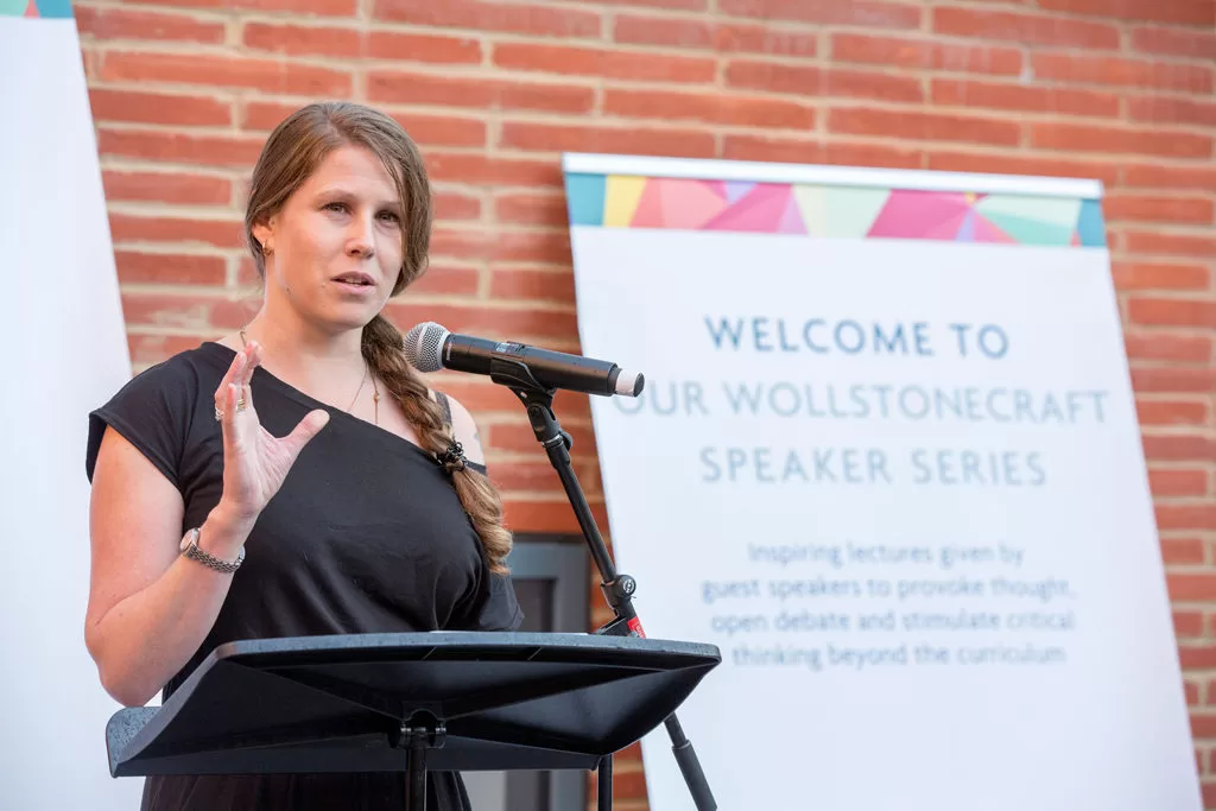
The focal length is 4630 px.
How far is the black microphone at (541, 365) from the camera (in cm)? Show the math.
Edge pixels: (403, 343), (644, 375)
True span across the line of sight: about 28.0 cm
Span in the image = sqrt((644 - 403)^2 + (375 - 343)^2) = 243 px
Depth = focal length * true span / span in the image = 4630 * 28.0 / 243 = 533.5 cm
